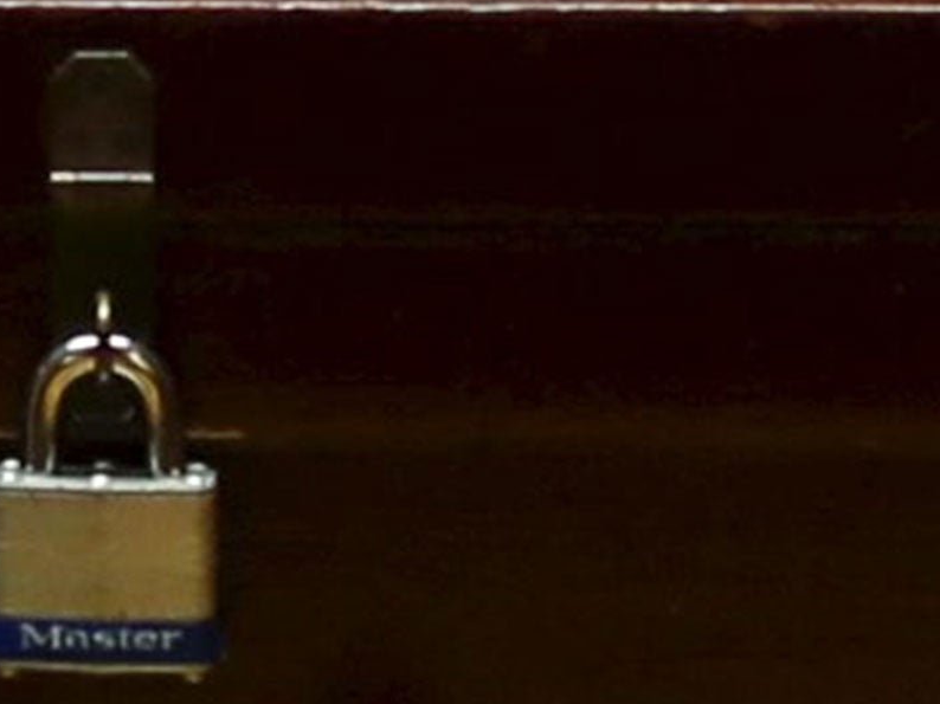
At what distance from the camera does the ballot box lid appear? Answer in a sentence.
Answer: Relative to the camera, the ballot box lid sits at a depth of 98.3 cm.
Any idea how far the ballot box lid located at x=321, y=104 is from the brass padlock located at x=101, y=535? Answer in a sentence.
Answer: distance from the ballot box lid located at x=321, y=104 to the brass padlock located at x=101, y=535 is roughly 8.3 cm
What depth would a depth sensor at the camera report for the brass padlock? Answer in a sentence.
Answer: The distance between the camera and the brass padlock comes out to 99.0 cm.
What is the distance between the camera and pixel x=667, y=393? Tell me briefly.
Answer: Pixel x=667, y=393 sits 99.4 cm from the camera.
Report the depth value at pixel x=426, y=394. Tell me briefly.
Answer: In camera coordinates, pixel x=426, y=394 has a depth of 99.7 cm.
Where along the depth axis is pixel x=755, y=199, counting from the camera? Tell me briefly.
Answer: The z-distance from the camera to pixel x=755, y=199 is 98.3 cm.
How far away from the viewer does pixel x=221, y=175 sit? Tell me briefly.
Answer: From the lens, pixel x=221, y=175 is about 98.7 cm away.
